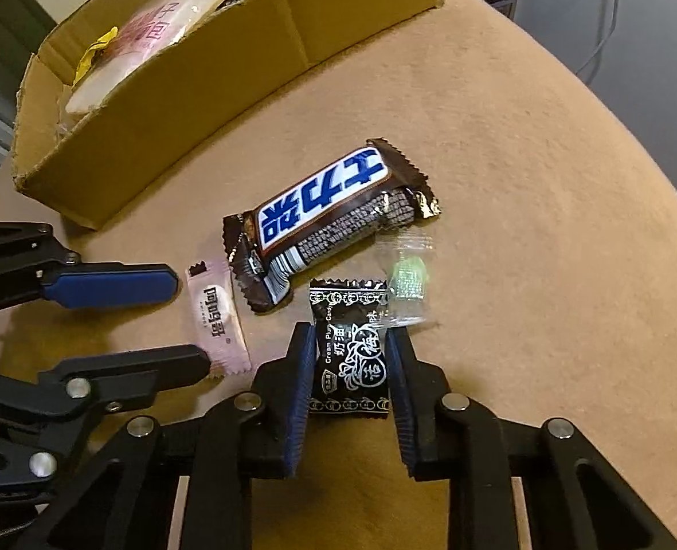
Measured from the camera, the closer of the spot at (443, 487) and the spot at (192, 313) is the spot at (443, 487).
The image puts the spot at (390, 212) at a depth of 0.121 metres.
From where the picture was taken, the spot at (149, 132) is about 0.133 metres away.
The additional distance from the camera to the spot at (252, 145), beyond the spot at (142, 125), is 0.026 metres.
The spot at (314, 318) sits 0.125 metres from the camera.
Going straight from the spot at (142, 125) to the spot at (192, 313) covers 0.085 metres.
